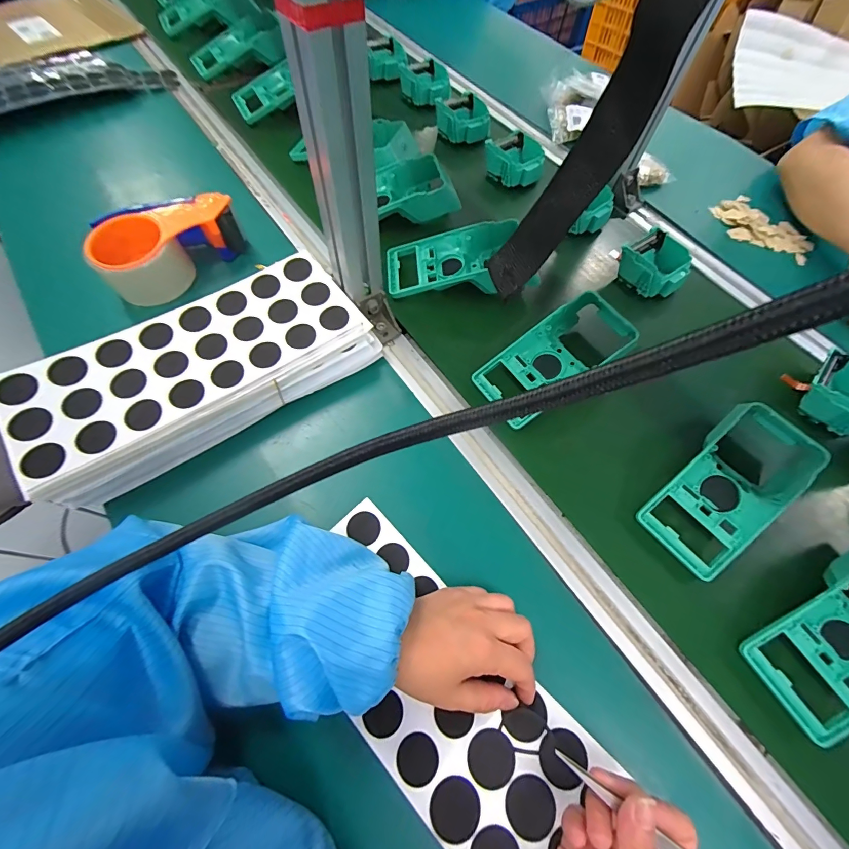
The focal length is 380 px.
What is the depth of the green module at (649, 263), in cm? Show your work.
Opposite edges: (623, 245), (679, 288)
Actual size ≈ 9.4 cm
Size in the image = √((679 - 623)² + (288 - 245)²) = 71 px
Distance from the camera = focal length × actual size / size in the image = 380 × 9.4 / 71 = 50.3 cm
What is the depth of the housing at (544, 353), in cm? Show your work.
Opposite edges: (481, 394), (621, 314)
Actual size ≈ 18.1 cm
Size in the image = √((621 - 481)² + (394 - 314)²) = 161 px
Distance from the camera = focal length × actual size / size in the image = 380 × 18.1 / 161 = 42.7 cm
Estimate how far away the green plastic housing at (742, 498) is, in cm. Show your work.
Opposite edges: (795, 426), (672, 555)
Actual size ≈ 17.2 cm
Size in the image = √((795 - 672)² + (555 - 426)²) = 178 px
Distance from the camera = focal length × actual size / size in the image = 380 × 17.2 / 178 = 36.7 cm
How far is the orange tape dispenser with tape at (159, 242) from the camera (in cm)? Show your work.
Opposite edges: (93, 269), (237, 222)
Actual size ≈ 17.7 cm
Size in the image = √((237 - 93)² + (269 - 222)²) = 151 px
Distance from the camera = focal length × actual size / size in the image = 380 × 17.7 / 151 = 44.5 cm
